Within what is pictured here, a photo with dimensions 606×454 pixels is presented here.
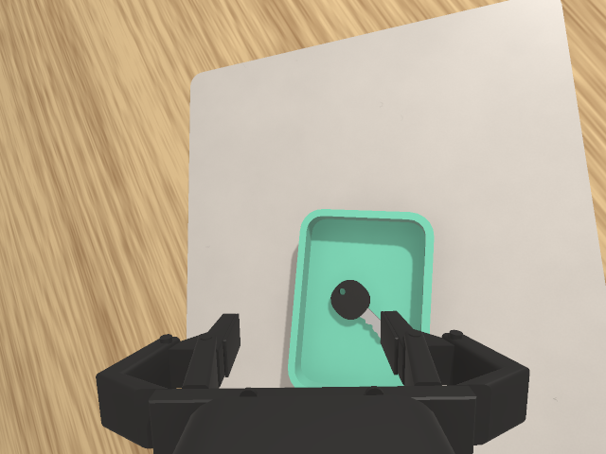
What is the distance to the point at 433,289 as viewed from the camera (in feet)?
0.655

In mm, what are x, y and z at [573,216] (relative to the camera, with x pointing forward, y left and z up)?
(184, -141, 6)

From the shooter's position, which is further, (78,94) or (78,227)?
(78,94)

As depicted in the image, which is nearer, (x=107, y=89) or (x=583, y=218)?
(x=583, y=218)

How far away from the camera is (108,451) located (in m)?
0.252

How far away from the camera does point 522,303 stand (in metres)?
0.186

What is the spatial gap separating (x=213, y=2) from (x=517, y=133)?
0.240m

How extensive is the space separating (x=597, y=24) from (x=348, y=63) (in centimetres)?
13.7

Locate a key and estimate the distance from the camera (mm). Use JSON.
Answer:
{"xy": [354, 304], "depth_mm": 205}

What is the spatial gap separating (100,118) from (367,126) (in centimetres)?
22.4

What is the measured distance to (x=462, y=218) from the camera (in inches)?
7.87

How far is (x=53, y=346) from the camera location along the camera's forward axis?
27.9cm

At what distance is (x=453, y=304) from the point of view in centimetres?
19.6

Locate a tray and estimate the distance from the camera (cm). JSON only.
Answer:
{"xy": [371, 263], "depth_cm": 20.9}

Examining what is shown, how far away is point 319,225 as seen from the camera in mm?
222

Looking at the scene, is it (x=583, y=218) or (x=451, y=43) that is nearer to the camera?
(x=583, y=218)

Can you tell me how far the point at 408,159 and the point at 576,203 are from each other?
8.9cm

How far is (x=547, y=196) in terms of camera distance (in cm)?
18.9

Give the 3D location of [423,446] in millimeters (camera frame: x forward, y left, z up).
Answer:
(73, -25, -46)
